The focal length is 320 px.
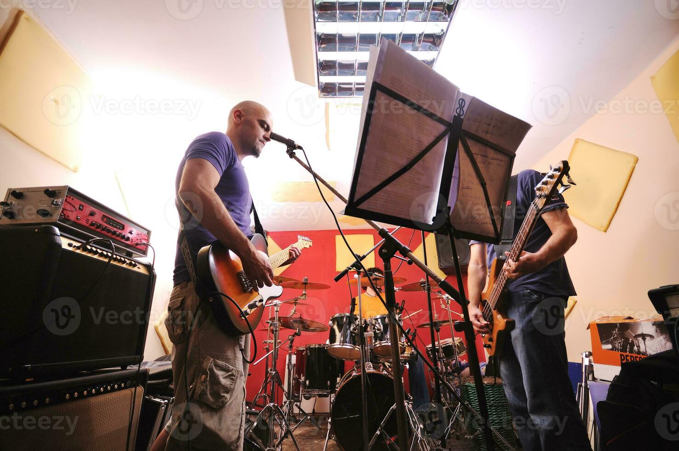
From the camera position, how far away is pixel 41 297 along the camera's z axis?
119 cm

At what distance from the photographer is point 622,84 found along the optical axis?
312 centimetres

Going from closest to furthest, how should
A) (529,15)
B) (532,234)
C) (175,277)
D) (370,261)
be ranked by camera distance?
(175,277) < (532,234) < (529,15) < (370,261)

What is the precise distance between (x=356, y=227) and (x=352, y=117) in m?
2.79

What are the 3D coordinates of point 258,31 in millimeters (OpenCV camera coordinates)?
(-678, -1619, 2646)

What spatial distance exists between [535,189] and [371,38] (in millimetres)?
2059

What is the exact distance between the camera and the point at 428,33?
9.27 feet

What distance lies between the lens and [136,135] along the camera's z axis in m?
3.46

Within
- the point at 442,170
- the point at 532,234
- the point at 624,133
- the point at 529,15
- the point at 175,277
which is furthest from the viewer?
the point at 624,133

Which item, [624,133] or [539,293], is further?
[624,133]

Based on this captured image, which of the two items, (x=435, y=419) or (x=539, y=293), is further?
(x=435, y=419)

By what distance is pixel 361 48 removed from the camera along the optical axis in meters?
2.96

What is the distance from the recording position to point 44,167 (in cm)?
243

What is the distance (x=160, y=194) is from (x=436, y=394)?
12.2 feet

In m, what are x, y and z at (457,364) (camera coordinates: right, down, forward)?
(1.40, 1.64, 3.75)

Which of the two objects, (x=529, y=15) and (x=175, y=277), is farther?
(x=529, y=15)

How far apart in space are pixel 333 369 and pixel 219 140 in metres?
3.10

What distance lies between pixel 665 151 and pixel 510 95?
1.39m

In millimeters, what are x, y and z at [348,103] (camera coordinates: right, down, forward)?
(99, -1349, 3500)

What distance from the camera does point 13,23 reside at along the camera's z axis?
2209 millimetres

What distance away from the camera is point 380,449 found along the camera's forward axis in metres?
3.01

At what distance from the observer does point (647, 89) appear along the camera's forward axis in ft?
9.59

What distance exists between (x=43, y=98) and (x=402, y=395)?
3.19 m
